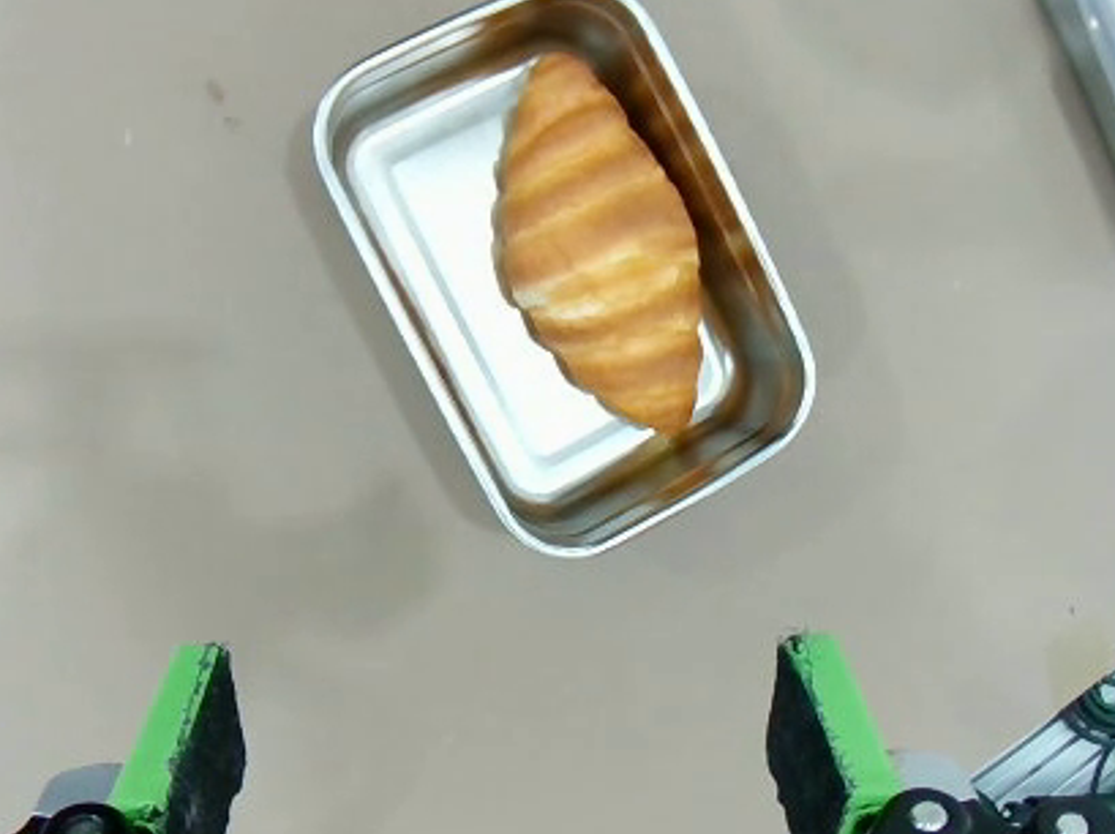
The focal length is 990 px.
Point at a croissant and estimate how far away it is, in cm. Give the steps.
Location: (598, 243)
Edges: (598, 80), (598, 399)
Size in the image = 399 - 80 = 319 px
Actual size ≈ 11.7 cm
Depth = focal length × actual size / size in the image = 990 × 11.7 / 319 = 36.3 cm
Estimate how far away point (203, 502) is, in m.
0.367
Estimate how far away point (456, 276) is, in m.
0.370
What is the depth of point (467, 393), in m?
0.373
